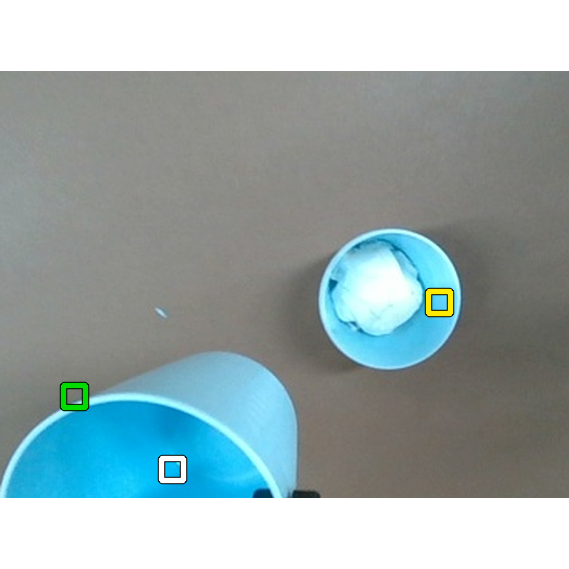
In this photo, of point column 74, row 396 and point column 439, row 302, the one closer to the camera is point column 439, row 302.
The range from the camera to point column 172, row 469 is 217 mm.
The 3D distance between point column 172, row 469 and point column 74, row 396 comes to 219 mm.
